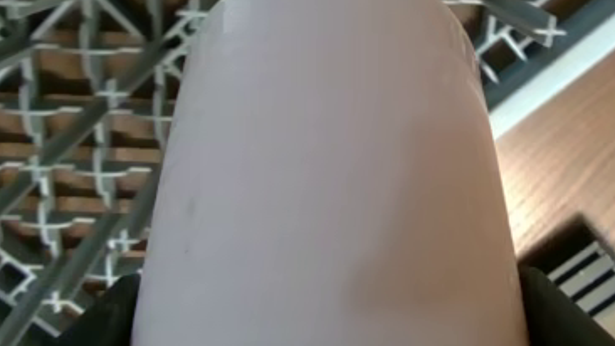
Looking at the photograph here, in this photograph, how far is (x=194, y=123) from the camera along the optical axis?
0.314 feet

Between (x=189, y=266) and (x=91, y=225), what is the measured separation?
0.303 meters

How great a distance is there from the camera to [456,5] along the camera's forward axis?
29.4 cm

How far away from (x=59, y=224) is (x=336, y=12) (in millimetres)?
309

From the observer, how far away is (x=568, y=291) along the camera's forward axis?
8.6cm

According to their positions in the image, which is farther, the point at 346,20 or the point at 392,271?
the point at 346,20

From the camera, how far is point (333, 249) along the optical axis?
0.073 metres

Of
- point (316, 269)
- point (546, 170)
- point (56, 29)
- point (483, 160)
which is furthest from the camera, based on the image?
point (546, 170)

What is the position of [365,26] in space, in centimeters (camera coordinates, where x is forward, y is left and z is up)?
(9.3, -1.0, 2.6)

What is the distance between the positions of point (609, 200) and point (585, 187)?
21 mm

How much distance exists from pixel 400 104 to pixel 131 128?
27.9 cm

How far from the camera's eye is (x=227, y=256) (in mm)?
76

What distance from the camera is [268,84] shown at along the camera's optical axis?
89 mm

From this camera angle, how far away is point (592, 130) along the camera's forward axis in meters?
0.344

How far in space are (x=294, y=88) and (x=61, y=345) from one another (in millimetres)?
50

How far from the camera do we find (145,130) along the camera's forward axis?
338 millimetres

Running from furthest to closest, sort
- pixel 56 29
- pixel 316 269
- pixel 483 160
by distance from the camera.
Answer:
pixel 56 29, pixel 483 160, pixel 316 269

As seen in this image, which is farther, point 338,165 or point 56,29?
point 56,29

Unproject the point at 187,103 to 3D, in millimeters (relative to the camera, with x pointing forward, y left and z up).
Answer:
(102, 22, 13)

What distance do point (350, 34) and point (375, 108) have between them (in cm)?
1.6

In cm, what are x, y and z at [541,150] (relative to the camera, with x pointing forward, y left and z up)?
(35.1, -15.4, 1.5)

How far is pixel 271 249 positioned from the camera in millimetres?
75
